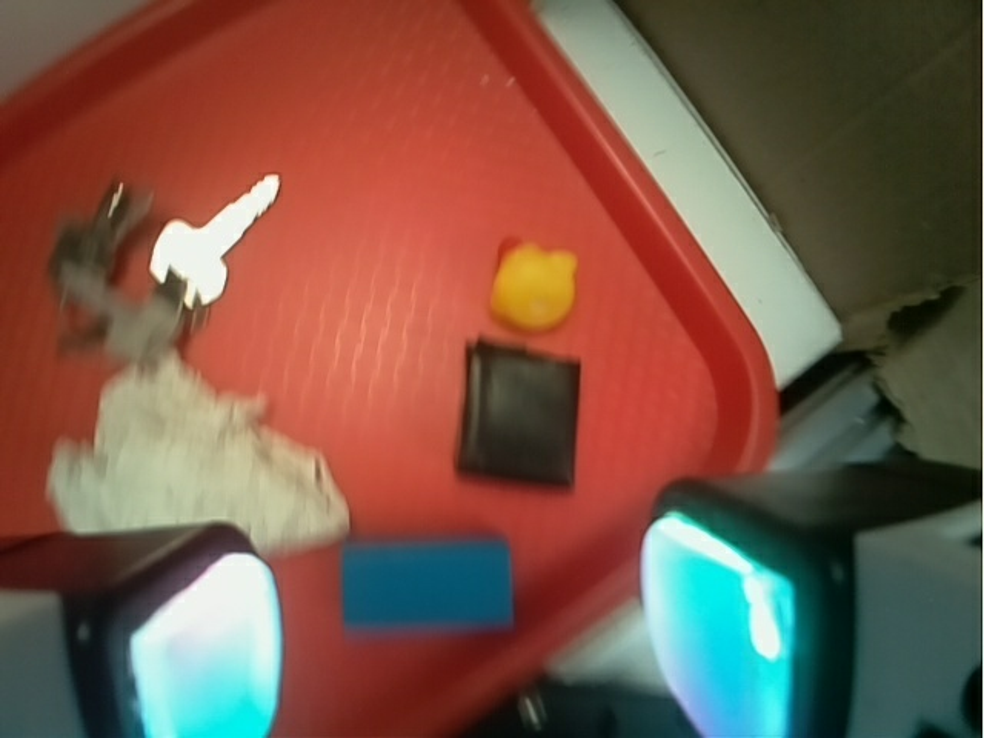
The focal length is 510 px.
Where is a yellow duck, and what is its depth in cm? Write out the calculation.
Location: (534, 280)
Endpoints: (524, 329), (543, 250)
Size in pixels = √((543 − 524)² + (329 − 250)²) = 81 px
Actual size ≈ 3.1 cm
Depth = focal length × actual size / size in pixels = 510 × 3.1 / 81 = 19.5 cm
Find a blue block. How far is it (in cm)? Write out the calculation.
Location: (435, 585)
Endpoints: (343, 585), (511, 585)
Size in pixels = 511 − 343 = 168 px
Actual size ≈ 6.0 cm
Depth = focal length × actual size / size in pixels = 510 × 6.0 / 168 = 18.2 cm
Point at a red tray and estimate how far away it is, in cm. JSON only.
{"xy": [428, 131], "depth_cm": 21.6}
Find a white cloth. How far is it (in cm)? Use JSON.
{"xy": [182, 454], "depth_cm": 17.9}
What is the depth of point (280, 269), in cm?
20.5
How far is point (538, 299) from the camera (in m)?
0.195
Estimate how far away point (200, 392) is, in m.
0.191
